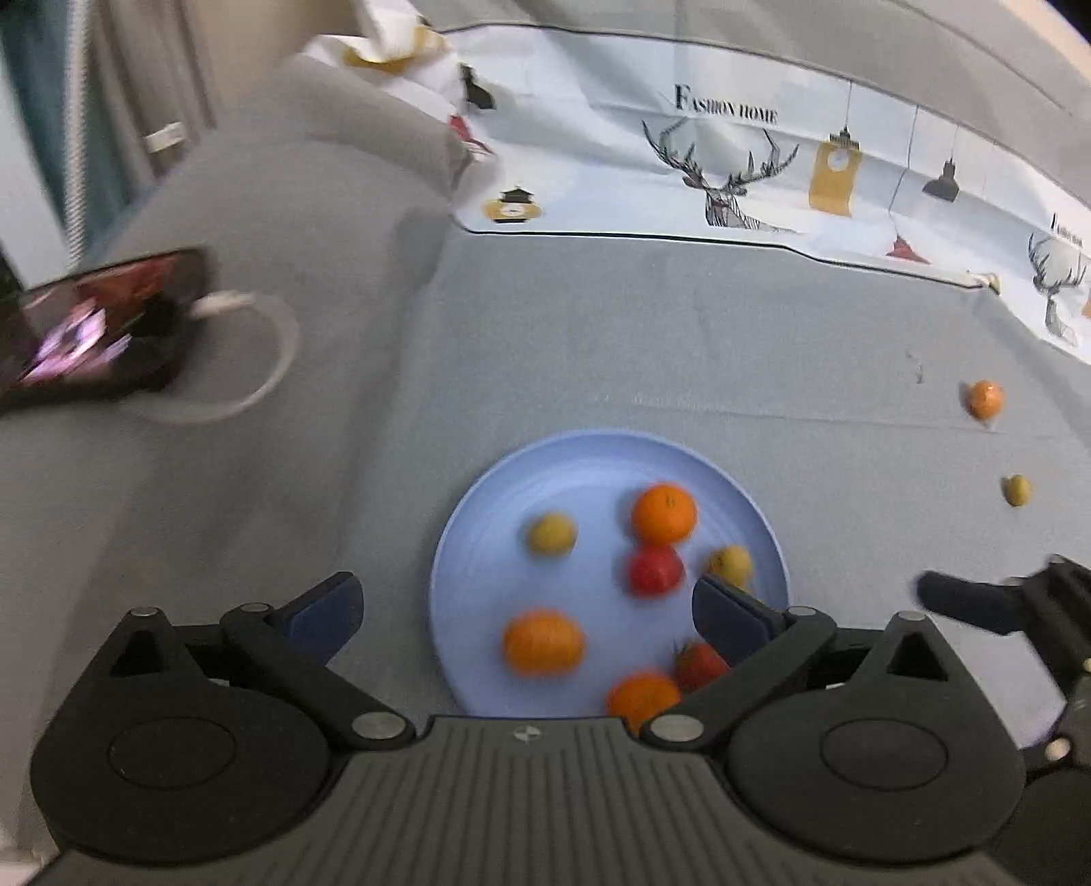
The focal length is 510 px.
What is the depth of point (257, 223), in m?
0.221
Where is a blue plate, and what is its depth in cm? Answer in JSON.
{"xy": [588, 475], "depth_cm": 30.3}
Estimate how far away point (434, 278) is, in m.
0.400
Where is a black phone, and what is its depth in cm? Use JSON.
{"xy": [115, 330], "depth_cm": 15.0}
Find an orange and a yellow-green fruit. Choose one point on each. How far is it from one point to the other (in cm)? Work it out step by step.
Orange: pixel (665, 515), depth ~ 27.2 cm
Yellow-green fruit: pixel (551, 536), depth ~ 27.3 cm
Offset in the image plane ~ 6.4 cm
Depth offset = 27.3 - 27.2 = 0.1 cm
Straight-line distance = sqrt(offset in the image plane**2 + depth offset**2) = sqrt(6.4**2 + 0.1**2) = 6.4 cm
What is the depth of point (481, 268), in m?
0.420
